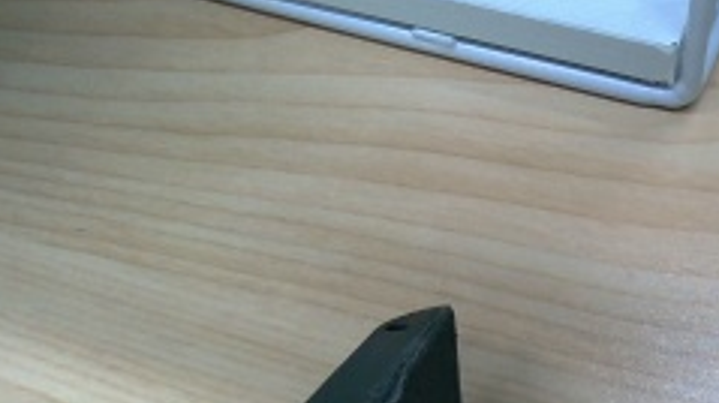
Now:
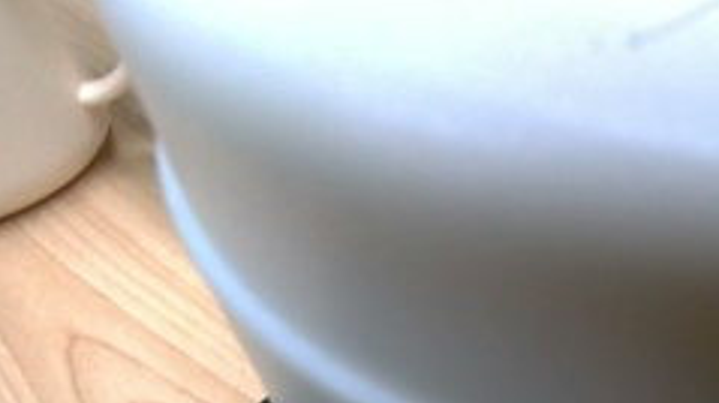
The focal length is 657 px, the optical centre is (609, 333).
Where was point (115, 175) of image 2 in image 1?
out of view
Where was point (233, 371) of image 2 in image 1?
out of view
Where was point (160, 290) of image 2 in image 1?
out of view
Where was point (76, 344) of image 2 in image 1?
out of view
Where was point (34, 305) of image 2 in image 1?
out of view
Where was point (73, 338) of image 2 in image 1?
out of view
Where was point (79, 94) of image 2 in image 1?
out of view
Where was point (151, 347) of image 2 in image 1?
out of view
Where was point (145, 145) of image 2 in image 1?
out of view
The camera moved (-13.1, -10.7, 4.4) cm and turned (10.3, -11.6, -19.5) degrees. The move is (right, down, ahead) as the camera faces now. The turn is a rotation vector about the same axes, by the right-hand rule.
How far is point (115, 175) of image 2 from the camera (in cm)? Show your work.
Same point in image 1: out of view, so can't triangulate
Depth ≈ 20.0 cm
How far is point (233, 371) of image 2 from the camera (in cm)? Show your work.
Same point in image 1: out of view, so can't triangulate
Depth ≈ 15.7 cm
